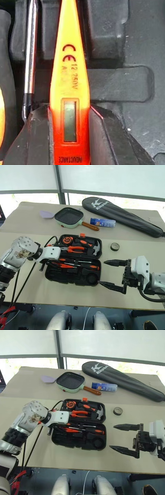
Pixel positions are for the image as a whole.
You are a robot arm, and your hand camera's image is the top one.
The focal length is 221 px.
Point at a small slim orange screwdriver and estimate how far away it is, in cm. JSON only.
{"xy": [66, 72], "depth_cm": 9.3}
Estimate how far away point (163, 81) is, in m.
0.112
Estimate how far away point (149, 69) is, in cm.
11.3
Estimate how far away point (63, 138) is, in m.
0.090
